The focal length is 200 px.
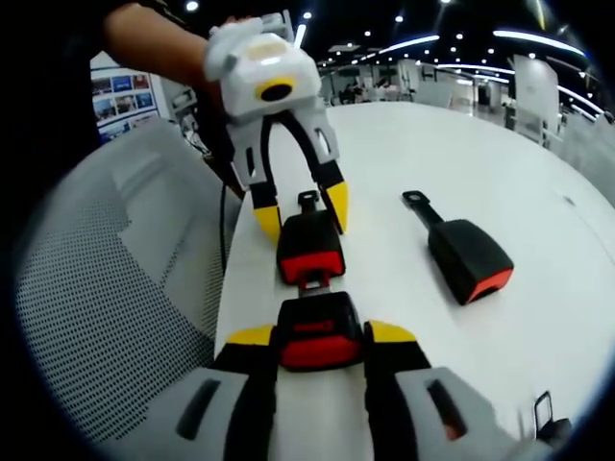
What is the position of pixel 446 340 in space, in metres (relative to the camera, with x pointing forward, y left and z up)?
(0.100, -0.088, -0.070)

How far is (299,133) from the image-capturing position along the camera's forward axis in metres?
0.167

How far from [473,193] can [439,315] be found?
20.3 centimetres

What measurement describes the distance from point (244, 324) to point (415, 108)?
1331 millimetres

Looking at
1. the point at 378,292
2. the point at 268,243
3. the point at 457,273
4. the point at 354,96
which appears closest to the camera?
the point at 457,273

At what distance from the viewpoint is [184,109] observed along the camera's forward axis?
62.12 inches

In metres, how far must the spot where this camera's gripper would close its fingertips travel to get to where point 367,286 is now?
0.049

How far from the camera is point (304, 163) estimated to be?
384mm

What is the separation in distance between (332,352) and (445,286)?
0.334ft

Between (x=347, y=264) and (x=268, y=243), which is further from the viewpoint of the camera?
(x=268, y=243)

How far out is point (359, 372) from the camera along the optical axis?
3.95 inches

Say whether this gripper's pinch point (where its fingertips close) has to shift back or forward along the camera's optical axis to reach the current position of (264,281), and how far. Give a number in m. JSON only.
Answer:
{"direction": "forward", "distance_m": 0.046}

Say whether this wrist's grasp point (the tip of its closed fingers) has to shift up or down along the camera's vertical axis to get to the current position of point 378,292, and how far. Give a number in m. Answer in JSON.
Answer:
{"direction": "up", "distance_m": 0.019}

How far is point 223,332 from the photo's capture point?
5.36 inches

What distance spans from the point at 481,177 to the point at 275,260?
0.348m

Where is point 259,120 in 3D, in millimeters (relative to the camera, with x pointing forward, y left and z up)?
(147, 46, 97)

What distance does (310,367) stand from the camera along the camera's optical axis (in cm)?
10.0

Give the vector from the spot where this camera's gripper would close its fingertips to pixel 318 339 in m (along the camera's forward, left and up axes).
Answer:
(-0.027, 0.002, 0.006)

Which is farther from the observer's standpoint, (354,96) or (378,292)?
(354,96)

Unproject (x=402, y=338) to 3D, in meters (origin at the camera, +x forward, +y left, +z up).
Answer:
(0.081, -0.042, -0.049)

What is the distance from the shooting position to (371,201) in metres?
0.238

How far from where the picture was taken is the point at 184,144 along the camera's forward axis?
22.8 centimetres

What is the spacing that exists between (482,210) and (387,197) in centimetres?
13.0

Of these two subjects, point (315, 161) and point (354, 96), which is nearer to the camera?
point (315, 161)

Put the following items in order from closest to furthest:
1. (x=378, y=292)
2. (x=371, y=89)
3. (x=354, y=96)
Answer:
(x=378, y=292) < (x=371, y=89) < (x=354, y=96)

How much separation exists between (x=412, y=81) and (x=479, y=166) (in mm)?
6149

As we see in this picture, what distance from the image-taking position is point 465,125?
21.71 inches
